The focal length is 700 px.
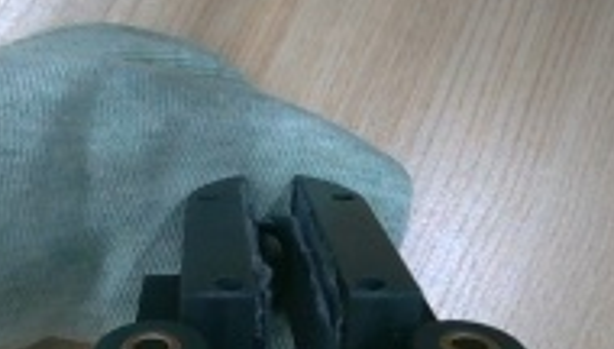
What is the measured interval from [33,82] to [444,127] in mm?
82

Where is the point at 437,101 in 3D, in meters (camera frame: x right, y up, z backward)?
(0.025, 0.014, -0.142)

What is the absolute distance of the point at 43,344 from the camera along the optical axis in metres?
0.113

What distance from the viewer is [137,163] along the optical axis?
0.089m

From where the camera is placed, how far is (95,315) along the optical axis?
9.6 cm

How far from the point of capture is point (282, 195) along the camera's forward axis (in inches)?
3.87

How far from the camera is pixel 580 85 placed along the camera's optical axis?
149mm

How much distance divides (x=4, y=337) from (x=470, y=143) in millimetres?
92

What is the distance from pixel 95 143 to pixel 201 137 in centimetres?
1.4

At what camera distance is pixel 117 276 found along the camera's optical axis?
93mm

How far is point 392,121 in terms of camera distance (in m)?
0.139

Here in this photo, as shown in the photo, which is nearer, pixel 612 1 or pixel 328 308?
pixel 328 308

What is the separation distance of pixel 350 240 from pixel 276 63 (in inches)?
2.46

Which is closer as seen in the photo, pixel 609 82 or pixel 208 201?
pixel 208 201

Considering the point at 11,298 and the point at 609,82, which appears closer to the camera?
the point at 11,298

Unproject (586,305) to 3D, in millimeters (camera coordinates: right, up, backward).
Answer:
(52, -25, -136)

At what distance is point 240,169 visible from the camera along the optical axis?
0.314 ft

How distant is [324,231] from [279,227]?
0.038ft

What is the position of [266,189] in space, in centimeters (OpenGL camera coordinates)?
(-0.6, -0.2, -9.7)

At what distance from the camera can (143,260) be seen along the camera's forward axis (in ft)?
0.302

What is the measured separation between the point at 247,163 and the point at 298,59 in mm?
48
